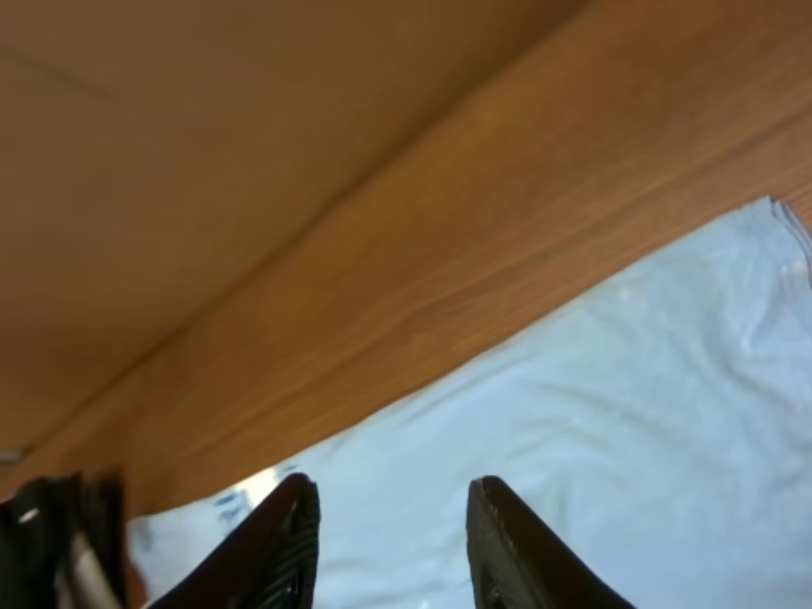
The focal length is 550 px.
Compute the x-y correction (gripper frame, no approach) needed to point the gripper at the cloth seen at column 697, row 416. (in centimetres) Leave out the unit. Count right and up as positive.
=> 17.2, -11.5
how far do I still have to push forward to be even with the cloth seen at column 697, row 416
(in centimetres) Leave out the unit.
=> 18.2
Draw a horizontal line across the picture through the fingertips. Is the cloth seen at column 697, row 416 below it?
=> no
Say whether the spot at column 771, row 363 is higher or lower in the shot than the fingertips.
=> higher
